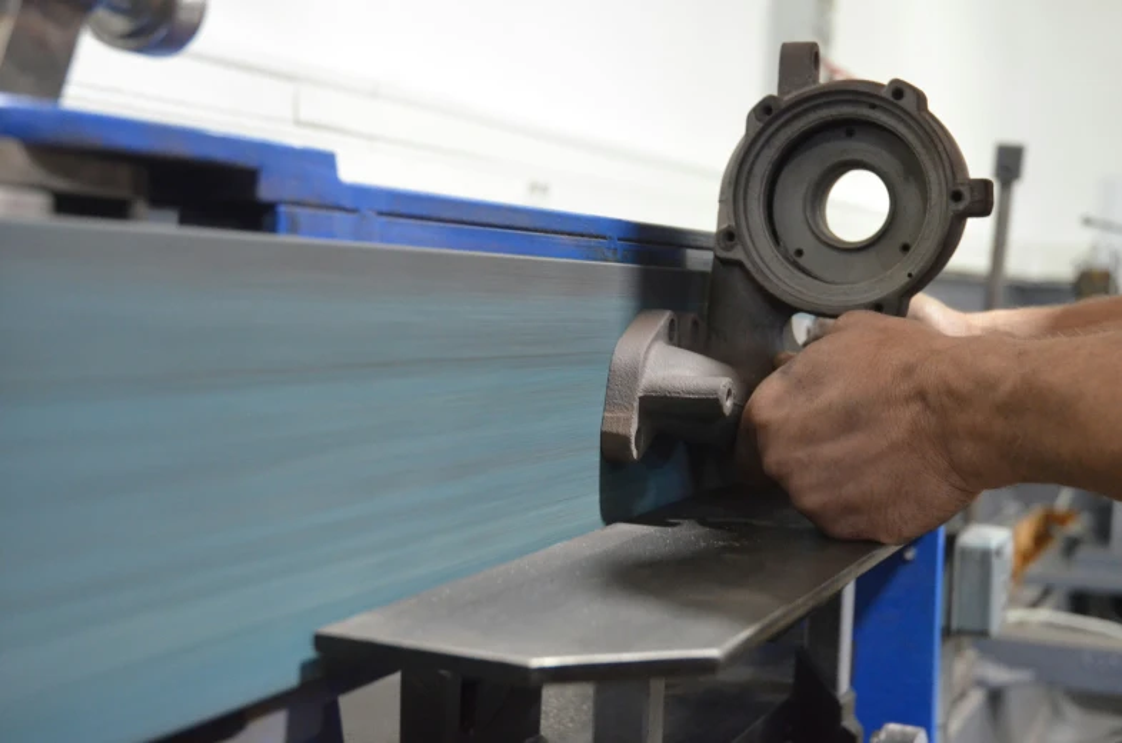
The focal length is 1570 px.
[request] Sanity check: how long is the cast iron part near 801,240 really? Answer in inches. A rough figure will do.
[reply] close to 9 inches
